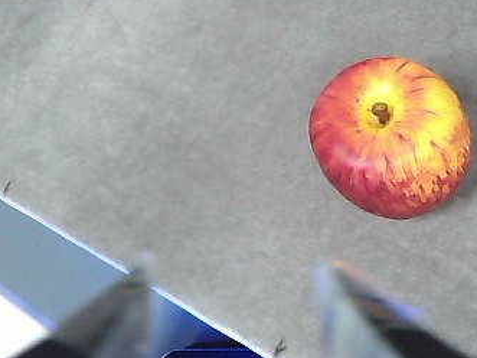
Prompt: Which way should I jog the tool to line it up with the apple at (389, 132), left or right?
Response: right

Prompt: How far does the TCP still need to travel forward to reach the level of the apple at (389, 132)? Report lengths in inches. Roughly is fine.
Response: 6

